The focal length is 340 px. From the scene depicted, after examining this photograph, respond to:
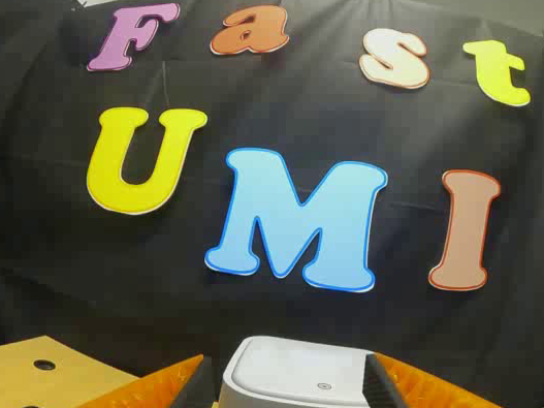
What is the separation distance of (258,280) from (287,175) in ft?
0.841

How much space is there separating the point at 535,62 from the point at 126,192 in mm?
1268

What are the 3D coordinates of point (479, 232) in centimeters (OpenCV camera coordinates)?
(46.9, 6.9, 63.2)

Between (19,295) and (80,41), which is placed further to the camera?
(80,41)

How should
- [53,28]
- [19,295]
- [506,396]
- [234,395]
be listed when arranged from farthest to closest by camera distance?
[53,28], [19,295], [506,396], [234,395]

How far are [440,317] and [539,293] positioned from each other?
0.890 ft

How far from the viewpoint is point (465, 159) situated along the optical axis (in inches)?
26.09

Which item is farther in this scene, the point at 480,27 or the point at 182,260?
the point at 480,27

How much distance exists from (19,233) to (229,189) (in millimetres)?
631

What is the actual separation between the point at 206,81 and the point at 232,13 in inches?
12.52

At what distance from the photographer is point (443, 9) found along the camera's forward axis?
79.2cm

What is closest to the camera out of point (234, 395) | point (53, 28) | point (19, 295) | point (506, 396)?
point (234, 395)

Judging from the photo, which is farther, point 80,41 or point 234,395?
point 80,41

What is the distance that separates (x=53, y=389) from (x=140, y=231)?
17.70 inches

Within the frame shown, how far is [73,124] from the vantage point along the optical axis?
30.12 inches

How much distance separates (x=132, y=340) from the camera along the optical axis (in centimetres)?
66.7

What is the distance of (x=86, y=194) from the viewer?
2.395ft

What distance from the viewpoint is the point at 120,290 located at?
68.7 centimetres

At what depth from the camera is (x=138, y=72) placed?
81.0cm

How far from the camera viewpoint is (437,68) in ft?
2.410

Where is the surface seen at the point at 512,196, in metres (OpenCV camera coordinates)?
(0.578, -0.028, 0.636)

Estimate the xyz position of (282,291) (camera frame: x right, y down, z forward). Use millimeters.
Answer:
(20, 203, 646)

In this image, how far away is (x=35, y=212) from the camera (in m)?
0.727
